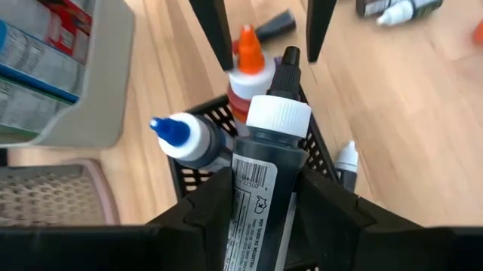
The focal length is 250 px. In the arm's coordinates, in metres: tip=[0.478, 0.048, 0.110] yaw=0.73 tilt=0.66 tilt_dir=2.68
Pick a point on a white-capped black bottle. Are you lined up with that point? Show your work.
White-capped black bottle: at (266, 165)
Going straight down, the gripper lands at: (266, 180)
Offset right in the picture ≈ 0.003 m
Offset up in the picture ≈ 0.004 m
Picture right, in the arm's axes = (cos(yaw), sin(yaw)) = (cos(0.73), sin(0.73)) = (0.745, 0.667)
Picture up, in the arm's axes = (-sin(yaw), cos(yaw)) = (-0.667, 0.745)
Move = offset right × picture right + offset up × picture up = 0.003 × (0.745, 0.667) + 0.004 × (-0.667, 0.745) = (0.000, 0.005) m
Target = tip + move = (0.478, 0.048) + (0.000, 0.005) = (0.478, 0.053) m
Distance to move = √(0.000² + 0.005²) = 0.005 m
Lined up (within 0.02 m)? 0.005 < 0.02, so yes
